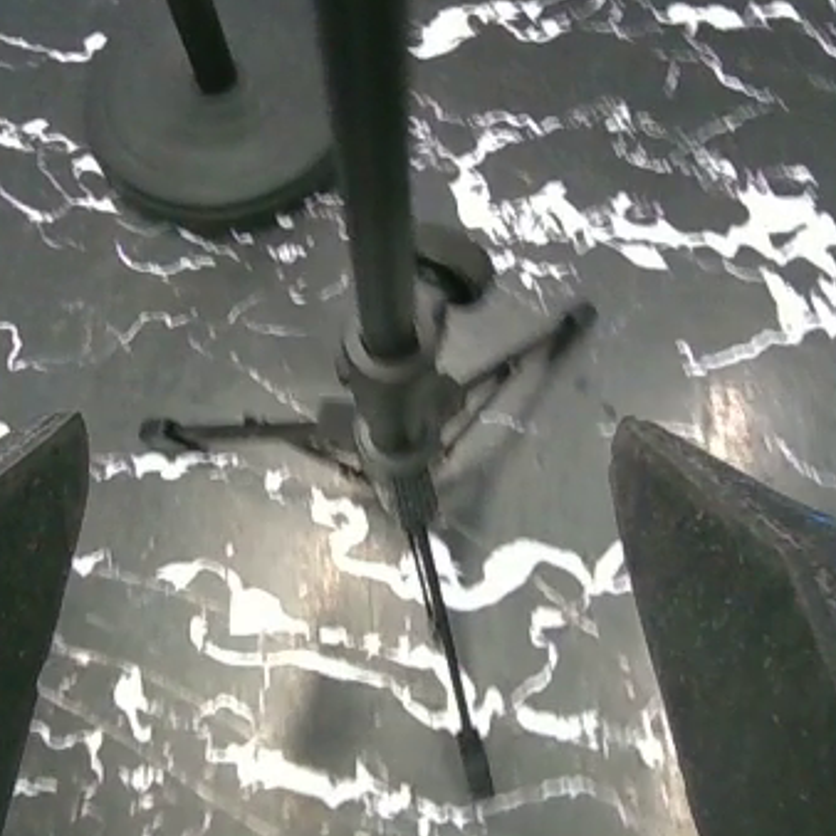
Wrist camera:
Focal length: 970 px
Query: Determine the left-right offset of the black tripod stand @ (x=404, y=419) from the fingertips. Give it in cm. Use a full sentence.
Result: The arm's lateral step to align the jaws with the black tripod stand @ (x=404, y=419) is 1.1 cm right.
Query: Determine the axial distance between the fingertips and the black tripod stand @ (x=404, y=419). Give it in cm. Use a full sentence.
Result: In the gripper's forward direction, the gap from the tips to the black tripod stand @ (x=404, y=419) measures 3.2 cm.
